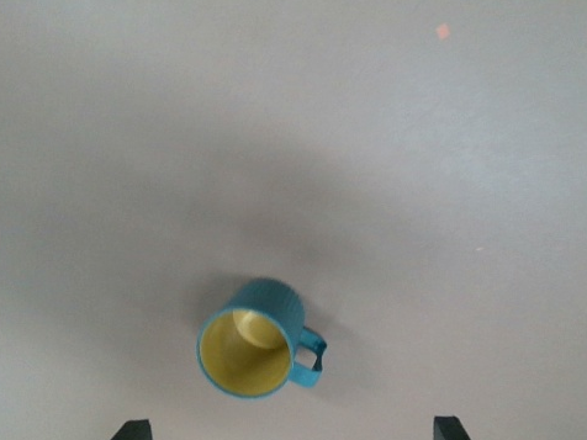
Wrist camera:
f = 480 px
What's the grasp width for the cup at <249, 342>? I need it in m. 0.101 meters
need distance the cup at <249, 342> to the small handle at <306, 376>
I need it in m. 0.103 meters
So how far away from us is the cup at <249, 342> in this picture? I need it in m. 0.484 meters
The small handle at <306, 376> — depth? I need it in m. 0.402 meters
